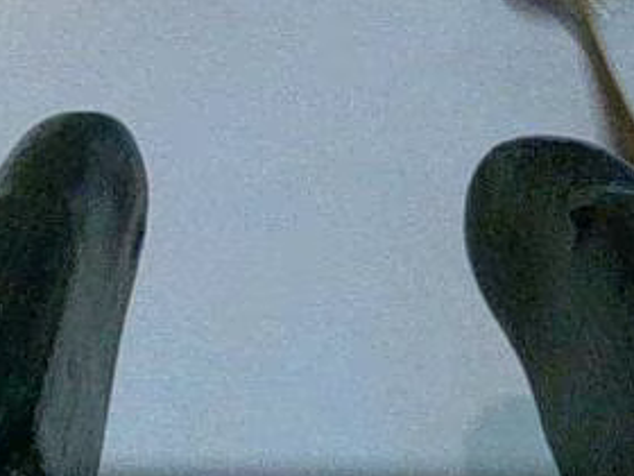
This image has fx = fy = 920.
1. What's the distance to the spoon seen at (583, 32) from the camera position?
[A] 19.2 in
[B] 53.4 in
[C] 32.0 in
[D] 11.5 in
D
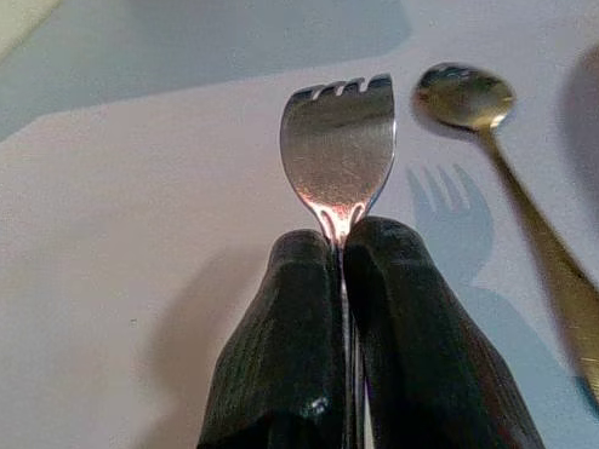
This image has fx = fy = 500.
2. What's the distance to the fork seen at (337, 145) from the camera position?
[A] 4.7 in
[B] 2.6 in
A
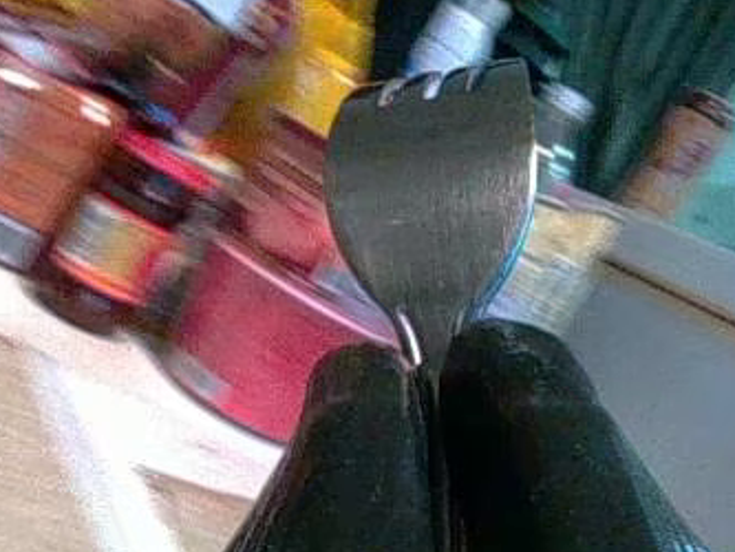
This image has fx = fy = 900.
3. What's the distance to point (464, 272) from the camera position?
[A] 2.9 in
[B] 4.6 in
B
